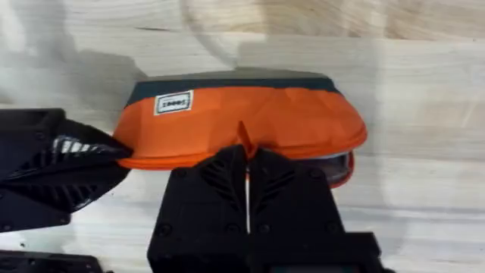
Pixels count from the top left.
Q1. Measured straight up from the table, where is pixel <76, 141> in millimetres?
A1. 104 mm

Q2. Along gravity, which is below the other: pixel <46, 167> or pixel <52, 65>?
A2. Pixel <52, 65>

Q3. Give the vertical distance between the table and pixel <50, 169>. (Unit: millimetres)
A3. 116 mm

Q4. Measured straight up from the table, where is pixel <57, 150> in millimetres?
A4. 111 mm

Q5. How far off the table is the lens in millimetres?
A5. 268 mm

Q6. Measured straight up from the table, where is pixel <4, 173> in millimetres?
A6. 134 mm

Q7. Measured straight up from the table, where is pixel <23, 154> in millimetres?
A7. 127 mm

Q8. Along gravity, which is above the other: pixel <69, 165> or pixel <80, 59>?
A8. Pixel <69, 165>

